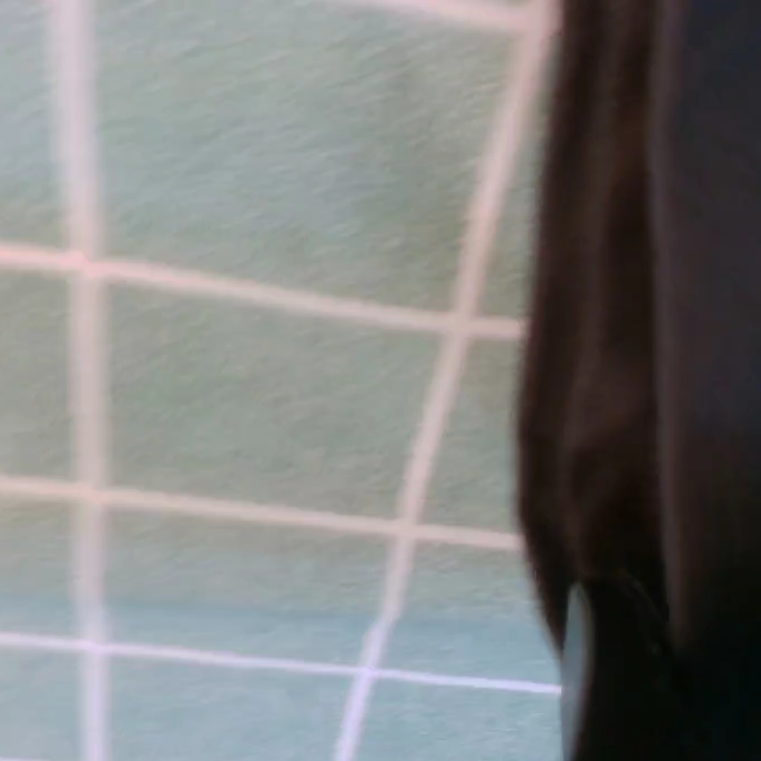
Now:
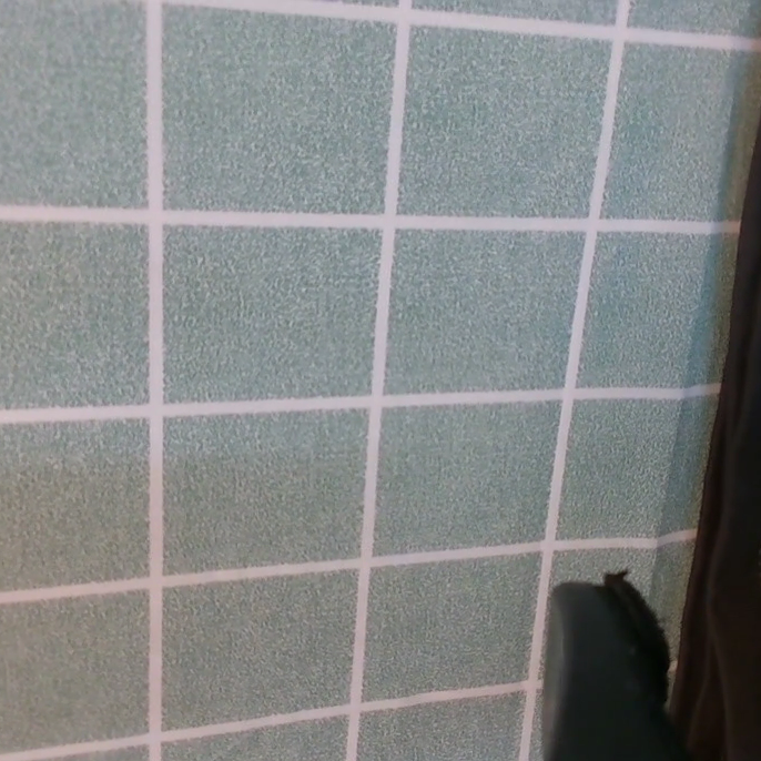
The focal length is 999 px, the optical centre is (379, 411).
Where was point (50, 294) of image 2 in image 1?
out of view
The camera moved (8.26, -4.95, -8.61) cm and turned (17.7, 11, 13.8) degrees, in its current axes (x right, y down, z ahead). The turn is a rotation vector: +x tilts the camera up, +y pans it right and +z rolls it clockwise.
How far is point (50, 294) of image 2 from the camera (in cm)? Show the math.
Match in image 1: out of view, so can't triangulate
Depth ≈ 19.3 cm
